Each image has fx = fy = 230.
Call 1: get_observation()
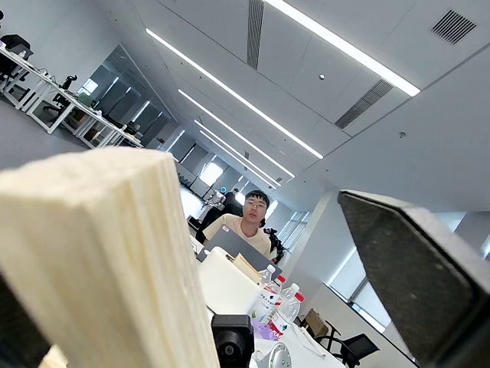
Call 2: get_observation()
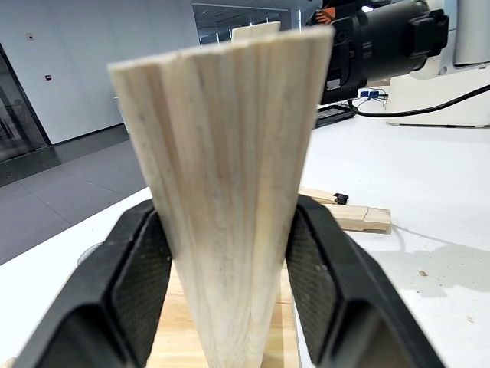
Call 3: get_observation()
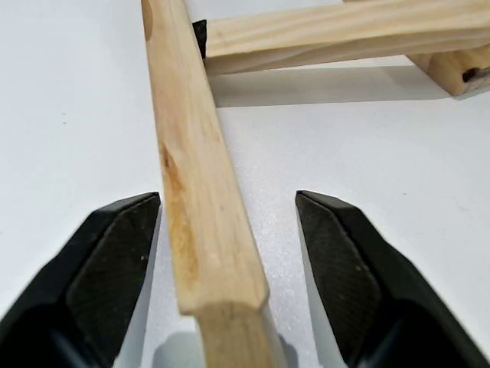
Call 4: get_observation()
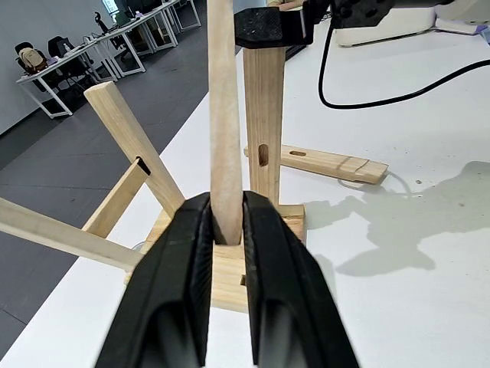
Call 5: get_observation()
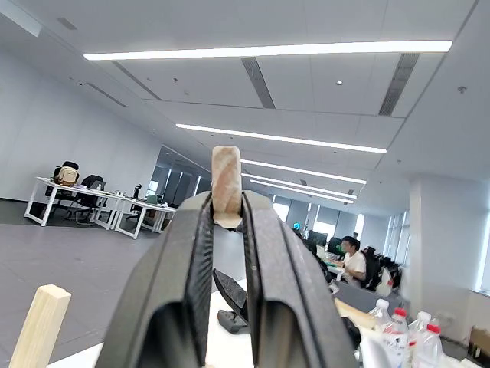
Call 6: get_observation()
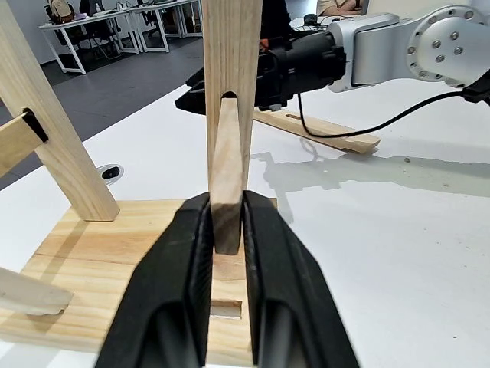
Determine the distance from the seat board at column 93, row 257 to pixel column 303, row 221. 22.1 cm
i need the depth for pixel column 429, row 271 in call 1 6.3 cm
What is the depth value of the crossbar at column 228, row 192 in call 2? 6.6 cm
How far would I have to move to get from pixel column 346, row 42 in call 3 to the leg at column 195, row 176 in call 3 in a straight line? 10.3 cm
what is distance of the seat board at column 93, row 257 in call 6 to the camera 23.5 cm
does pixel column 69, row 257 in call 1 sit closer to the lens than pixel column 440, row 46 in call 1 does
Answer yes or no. Yes
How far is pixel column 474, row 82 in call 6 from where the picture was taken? 20.9 cm
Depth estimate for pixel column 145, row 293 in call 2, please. 6.8 cm
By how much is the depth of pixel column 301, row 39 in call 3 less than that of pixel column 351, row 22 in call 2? 5.8 cm
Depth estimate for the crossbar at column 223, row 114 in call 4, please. 10.1 cm
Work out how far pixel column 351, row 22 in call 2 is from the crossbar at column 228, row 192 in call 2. 18.9 cm
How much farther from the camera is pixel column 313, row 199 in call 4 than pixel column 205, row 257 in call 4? 28.7 cm
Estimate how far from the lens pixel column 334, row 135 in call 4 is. 45.0 cm
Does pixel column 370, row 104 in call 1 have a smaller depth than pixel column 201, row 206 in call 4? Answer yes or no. No
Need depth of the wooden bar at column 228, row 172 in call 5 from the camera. 9.6 cm
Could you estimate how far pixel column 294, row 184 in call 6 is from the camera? 30.4 cm
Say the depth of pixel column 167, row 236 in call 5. 6.7 cm
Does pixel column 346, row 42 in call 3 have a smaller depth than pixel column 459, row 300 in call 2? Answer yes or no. Yes
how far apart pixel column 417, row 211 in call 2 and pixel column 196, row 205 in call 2 33.9 cm
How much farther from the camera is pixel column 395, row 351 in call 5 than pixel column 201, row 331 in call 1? 54.7 cm
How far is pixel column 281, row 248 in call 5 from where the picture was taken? 6.2 cm
